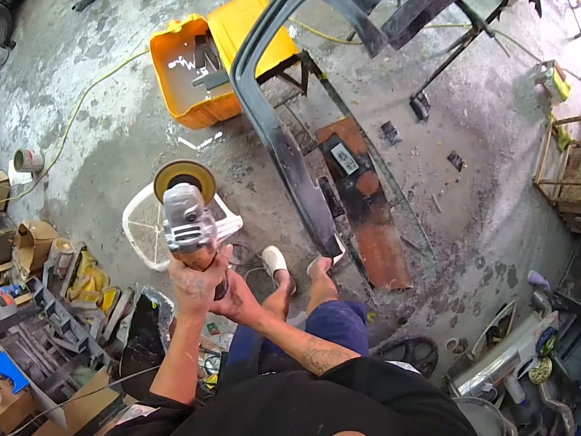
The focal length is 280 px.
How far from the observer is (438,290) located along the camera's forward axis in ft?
4.61

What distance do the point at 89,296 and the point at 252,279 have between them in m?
1.16

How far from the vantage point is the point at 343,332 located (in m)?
0.66

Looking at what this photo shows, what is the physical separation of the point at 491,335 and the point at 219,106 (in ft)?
6.49

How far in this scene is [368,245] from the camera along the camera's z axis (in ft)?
2.68

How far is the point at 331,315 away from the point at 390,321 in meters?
0.94

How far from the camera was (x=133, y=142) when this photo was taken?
141.5 cm

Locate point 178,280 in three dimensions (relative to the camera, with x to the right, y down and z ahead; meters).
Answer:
(-0.165, 0.094, 0.388)

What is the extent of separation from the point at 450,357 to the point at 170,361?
1.73 m

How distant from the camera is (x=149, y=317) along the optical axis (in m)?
0.98

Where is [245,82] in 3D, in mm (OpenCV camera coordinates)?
(-105, -332, 622)

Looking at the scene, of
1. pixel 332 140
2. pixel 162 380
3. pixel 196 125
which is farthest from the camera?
pixel 196 125

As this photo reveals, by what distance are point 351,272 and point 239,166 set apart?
0.81 metres

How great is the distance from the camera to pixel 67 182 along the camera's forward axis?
1.48m

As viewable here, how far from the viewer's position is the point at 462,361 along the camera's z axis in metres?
1.40

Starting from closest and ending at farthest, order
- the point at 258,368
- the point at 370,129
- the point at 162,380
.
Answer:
the point at 162,380 → the point at 258,368 → the point at 370,129

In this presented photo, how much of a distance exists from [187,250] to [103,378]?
1727 mm

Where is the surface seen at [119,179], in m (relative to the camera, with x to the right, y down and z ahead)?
(-1.023, -0.227, 1.447)

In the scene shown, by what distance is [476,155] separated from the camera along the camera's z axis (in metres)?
1.34

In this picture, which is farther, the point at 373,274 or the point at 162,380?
the point at 373,274

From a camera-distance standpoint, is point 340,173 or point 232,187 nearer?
point 340,173

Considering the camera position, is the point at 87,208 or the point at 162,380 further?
the point at 87,208

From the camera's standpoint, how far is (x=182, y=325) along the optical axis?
0.40m
